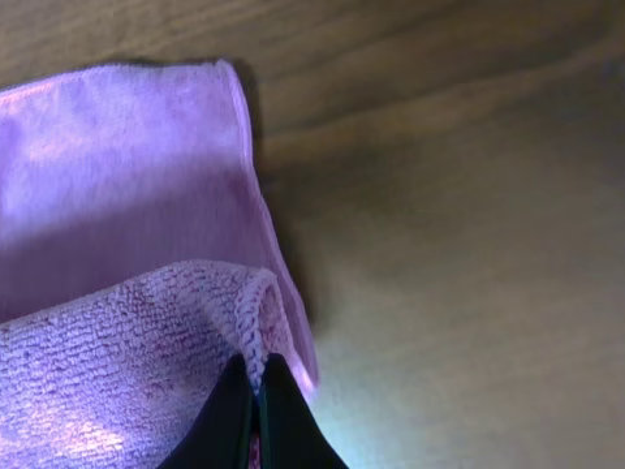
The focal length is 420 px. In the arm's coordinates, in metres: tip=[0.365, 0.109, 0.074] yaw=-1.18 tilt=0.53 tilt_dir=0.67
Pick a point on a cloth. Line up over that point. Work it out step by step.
Cloth: pixel (72, 388)
Where the gripper would land: (287, 334)
Gap right in the picture ≈ -0.062 m
Gap up in the picture ≈ -0.011 m
Picture right, in the arm's axes = (cos(yaw), sin(yaw)) = (cos(-1.18), sin(-1.18)) = (0.381, -0.925)
Picture up, in the arm's axes = (-sin(yaw), cos(yaw)) = (0.925, 0.381)
Move = gap right · picture right + gap up · picture up = -0.062 · (0.381, -0.925) + (-0.011) · (0.925, 0.381) = (-0.034, 0.053) m
Goal = tip + move = (0.365, 0.109) + (-0.034, 0.053) = (0.331, 0.162) m
Length of the move = √((-0.034)² + 0.053²) = 0.063 m
Lined up before moving (within 0.02 m)? 0.063 ≥ 0.02, so no
